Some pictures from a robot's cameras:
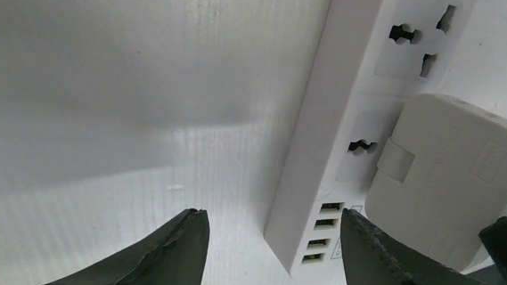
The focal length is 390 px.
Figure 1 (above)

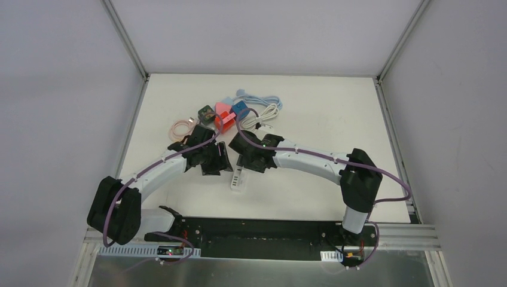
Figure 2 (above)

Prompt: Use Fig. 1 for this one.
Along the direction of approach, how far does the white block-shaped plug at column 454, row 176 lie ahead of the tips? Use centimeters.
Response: 0.9 centimeters

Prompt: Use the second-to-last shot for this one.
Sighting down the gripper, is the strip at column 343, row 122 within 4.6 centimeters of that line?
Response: Yes

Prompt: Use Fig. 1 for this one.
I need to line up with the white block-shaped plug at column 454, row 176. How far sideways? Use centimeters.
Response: Right: 6.9 centimeters

